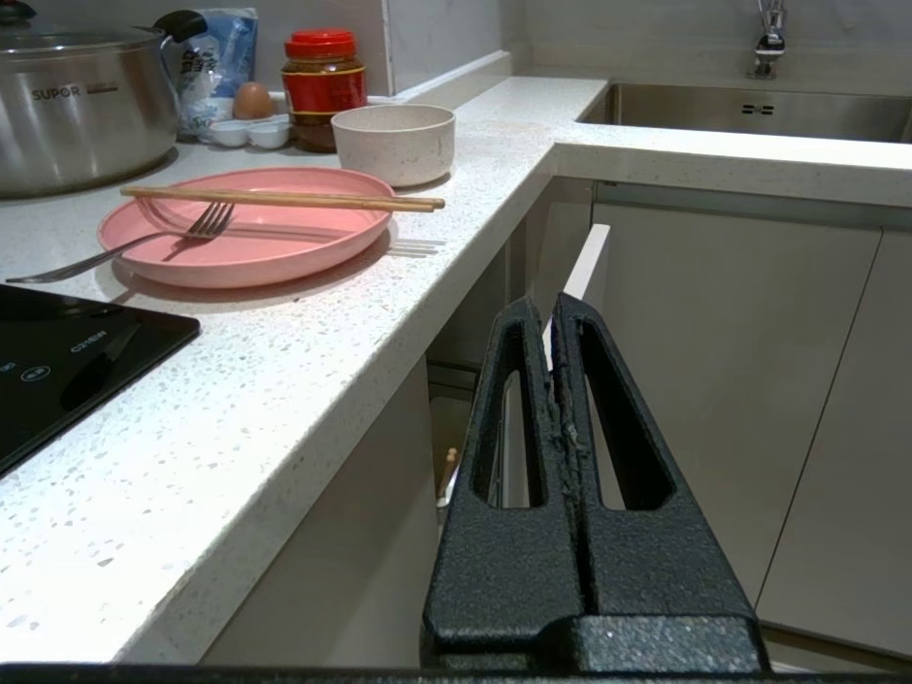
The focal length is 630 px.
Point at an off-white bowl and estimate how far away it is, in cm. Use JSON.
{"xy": [391, 137], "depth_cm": 54.6}
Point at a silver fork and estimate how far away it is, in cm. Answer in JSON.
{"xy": [210, 226], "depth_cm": 47.4}
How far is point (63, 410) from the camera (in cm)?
29.0
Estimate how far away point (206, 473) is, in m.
0.26
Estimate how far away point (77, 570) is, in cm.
22.1
